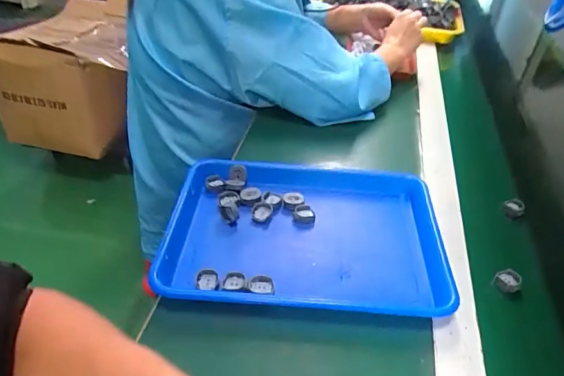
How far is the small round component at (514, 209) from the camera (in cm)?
62.3
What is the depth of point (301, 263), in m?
0.515
